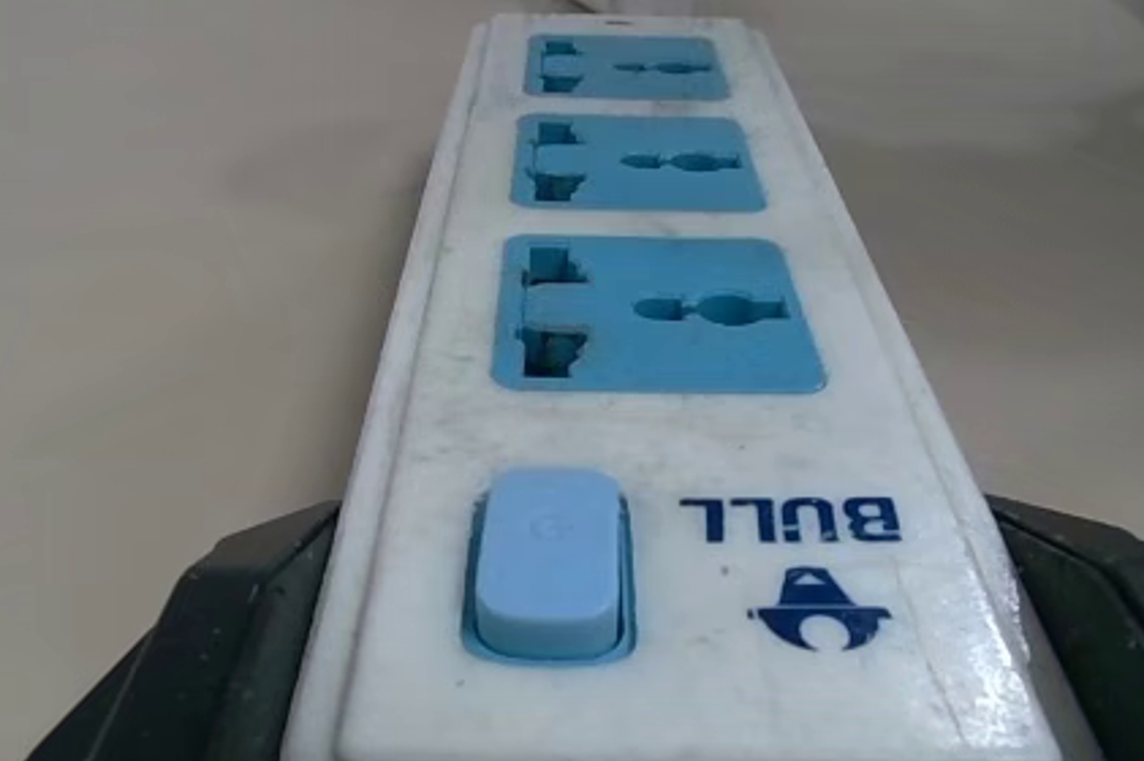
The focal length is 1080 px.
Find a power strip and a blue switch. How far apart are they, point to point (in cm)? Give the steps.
Power strip: pixel (680, 686), depth ~ 7.7 cm
Blue switch: pixel (555, 547), depth ~ 8.3 cm
Difference in the image plane ~ 1.3 cm
Depth difference = 8.3 - 7.7 = 0.6 cm
Distance = sqrt(difference in the image plane**2 + depth difference**2) = sqrt(1.3**2 + 0.6**2) = 1.4 cm
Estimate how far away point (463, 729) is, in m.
0.073
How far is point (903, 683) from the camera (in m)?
0.077
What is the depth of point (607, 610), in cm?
7.9
